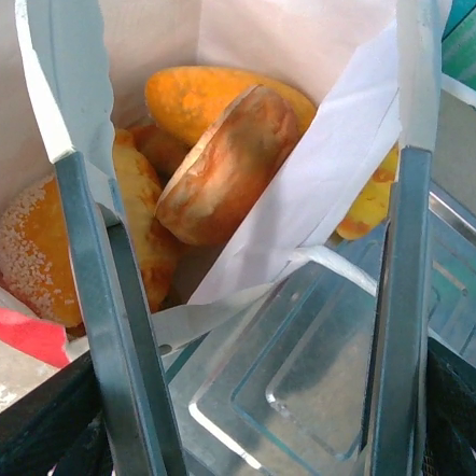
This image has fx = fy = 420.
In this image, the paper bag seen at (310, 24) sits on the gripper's right.
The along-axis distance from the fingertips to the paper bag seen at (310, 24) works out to 175 millimeters.
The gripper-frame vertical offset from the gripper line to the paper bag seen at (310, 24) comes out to 59 millimeters up.
